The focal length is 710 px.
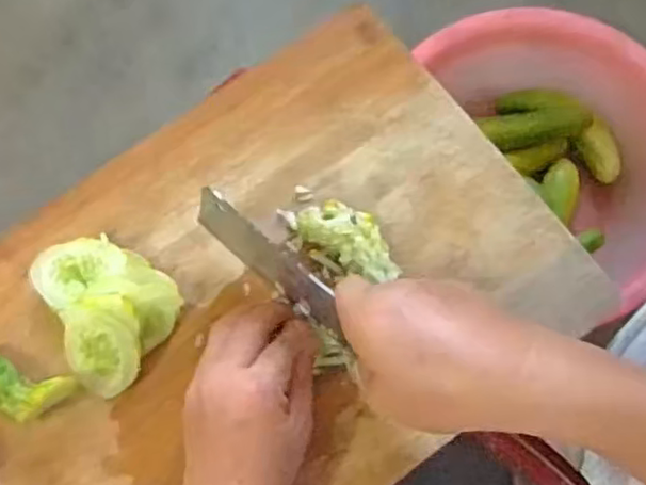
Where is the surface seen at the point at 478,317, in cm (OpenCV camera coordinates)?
(7.6, 3.7, 34.6)

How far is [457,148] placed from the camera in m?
0.490

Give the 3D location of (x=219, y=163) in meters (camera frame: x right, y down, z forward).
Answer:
(-0.072, -0.054, 0.494)

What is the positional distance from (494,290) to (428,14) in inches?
22.92

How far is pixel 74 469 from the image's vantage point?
1.426 ft

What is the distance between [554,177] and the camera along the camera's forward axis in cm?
83.6

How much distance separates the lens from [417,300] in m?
0.350

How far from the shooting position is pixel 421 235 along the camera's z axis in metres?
0.475

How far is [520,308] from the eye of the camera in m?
0.443

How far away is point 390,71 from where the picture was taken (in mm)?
507

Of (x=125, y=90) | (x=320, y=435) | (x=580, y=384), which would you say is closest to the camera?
(x=580, y=384)

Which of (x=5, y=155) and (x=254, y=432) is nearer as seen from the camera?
(x=254, y=432)

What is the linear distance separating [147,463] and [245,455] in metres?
0.095

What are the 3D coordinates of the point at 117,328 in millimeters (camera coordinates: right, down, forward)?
(-126, 53, 433)

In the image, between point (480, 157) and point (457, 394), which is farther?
point (480, 157)

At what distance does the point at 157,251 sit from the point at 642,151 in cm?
58.8

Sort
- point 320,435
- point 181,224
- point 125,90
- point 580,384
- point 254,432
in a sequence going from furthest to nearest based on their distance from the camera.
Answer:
1. point 125,90
2. point 181,224
3. point 320,435
4. point 254,432
5. point 580,384

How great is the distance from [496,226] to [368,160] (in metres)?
0.098

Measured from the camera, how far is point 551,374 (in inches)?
12.51

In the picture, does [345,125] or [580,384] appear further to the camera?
[345,125]

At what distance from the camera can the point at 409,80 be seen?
1.652 feet

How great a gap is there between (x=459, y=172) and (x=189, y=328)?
21.1 centimetres

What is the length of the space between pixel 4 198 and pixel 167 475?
0.637 meters
